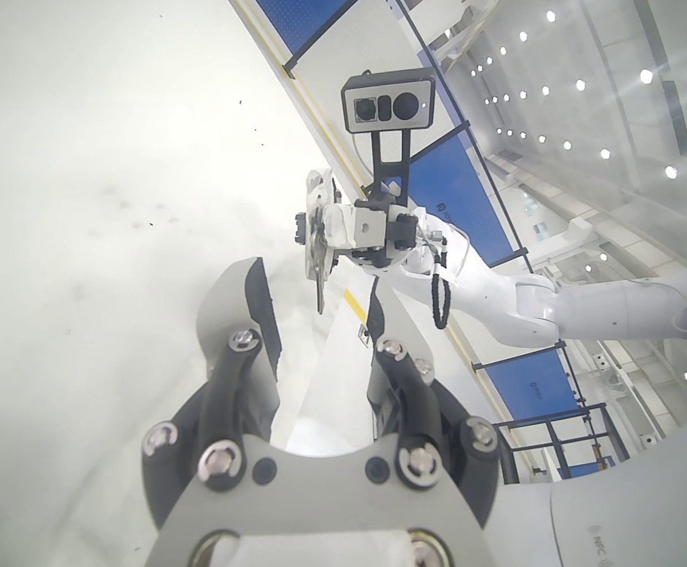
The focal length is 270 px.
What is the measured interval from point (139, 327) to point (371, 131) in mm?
219

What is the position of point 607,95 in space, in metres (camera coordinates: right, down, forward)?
(3.922, -2.773, 3.800)

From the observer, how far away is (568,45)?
385.2 centimetres

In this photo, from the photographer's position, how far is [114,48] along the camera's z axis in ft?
0.742

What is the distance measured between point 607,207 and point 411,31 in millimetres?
5325

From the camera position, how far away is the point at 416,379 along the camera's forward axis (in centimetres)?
7.9

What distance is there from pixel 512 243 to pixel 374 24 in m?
2.472

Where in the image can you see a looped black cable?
(439, 294)

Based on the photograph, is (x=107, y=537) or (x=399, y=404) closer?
(x=399, y=404)

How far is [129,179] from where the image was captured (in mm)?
197

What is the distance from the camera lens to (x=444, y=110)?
247.9 cm

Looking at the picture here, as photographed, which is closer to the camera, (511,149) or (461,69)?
(461,69)

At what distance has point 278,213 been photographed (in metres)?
0.361

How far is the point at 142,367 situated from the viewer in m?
0.162

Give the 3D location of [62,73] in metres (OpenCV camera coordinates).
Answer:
(-0.217, -0.163, 0.178)

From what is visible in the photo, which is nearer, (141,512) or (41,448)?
(41,448)

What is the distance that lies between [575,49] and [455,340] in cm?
470.5

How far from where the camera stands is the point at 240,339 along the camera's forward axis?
3.29 inches
